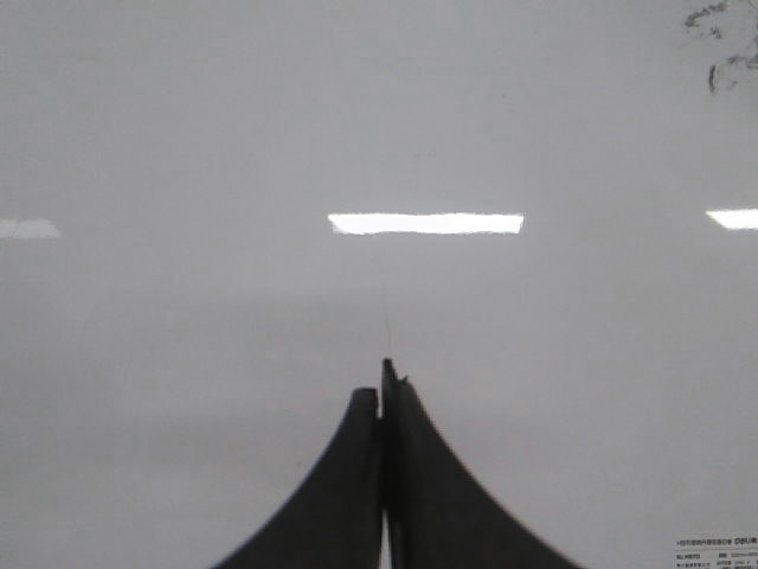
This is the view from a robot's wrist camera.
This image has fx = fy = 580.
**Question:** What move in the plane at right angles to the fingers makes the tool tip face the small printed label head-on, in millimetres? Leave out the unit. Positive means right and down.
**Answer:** 175, 177

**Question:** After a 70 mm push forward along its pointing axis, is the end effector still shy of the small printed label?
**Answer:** yes

